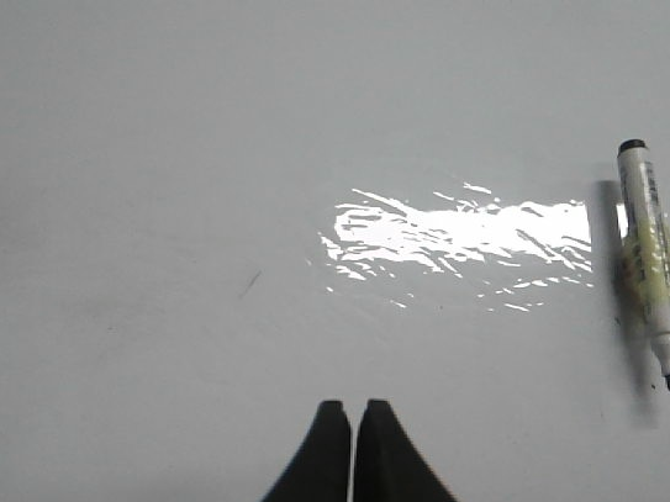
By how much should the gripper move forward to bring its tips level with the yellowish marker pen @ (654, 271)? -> 6.6 inches
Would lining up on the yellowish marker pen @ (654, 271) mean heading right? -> Yes
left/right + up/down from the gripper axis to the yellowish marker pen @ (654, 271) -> Right: 5.6 inches, down: 1.1 inches
